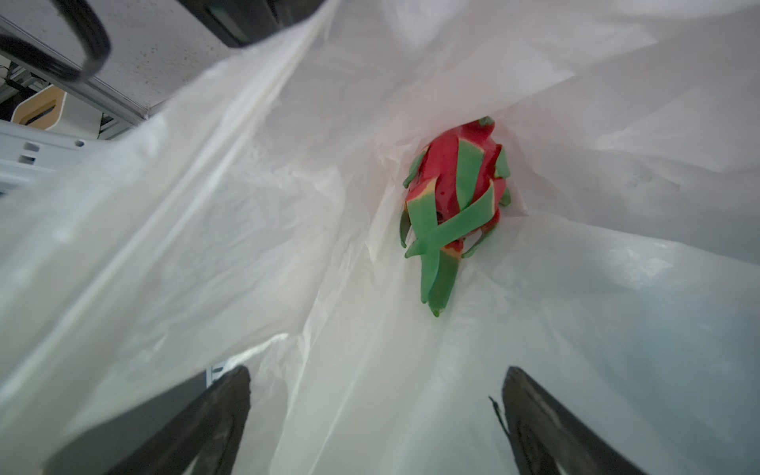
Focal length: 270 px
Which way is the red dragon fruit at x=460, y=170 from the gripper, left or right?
right
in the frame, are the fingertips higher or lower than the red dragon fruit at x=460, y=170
lower
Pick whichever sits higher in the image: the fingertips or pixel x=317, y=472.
the fingertips
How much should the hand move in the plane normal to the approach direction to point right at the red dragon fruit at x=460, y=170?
7.0 cm to the right; 3.1 cm up
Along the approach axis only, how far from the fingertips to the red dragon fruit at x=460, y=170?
15.2 cm
